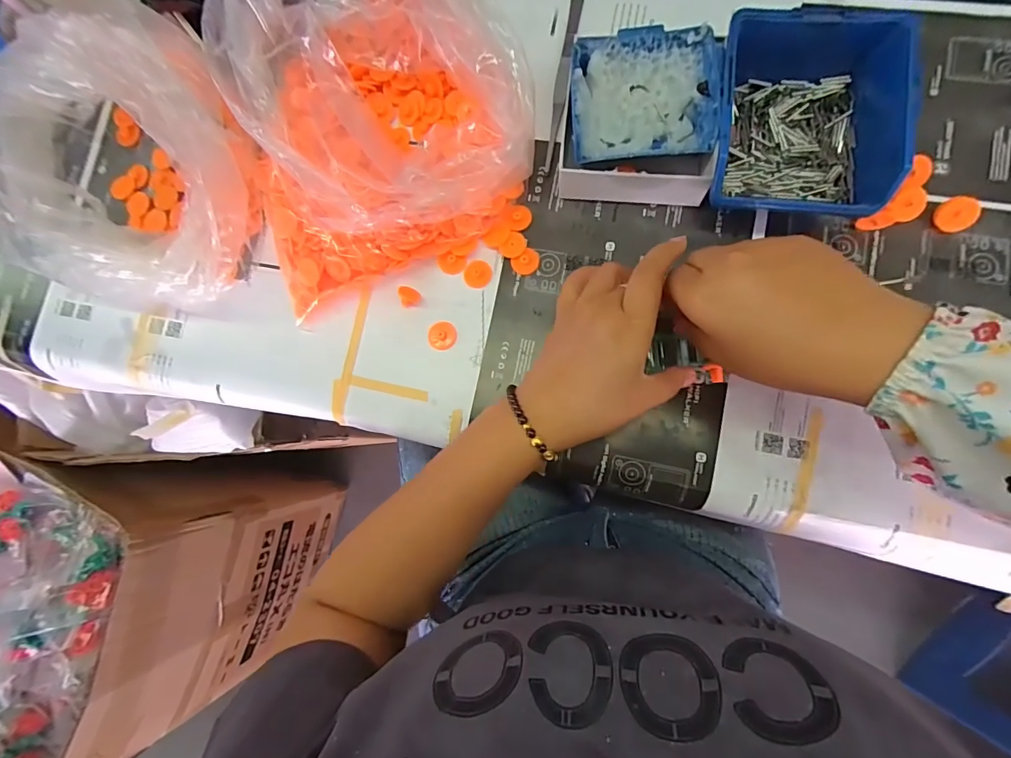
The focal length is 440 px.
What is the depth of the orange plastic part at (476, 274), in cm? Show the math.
Edge pixels: (462, 274), (493, 274)
True span ≈ 2.4 cm
Span in the image = 493 - 462 = 31 px
Depth = focal length · true span / span in the image = 440 · 2.4 / 31 = 34.1 cm
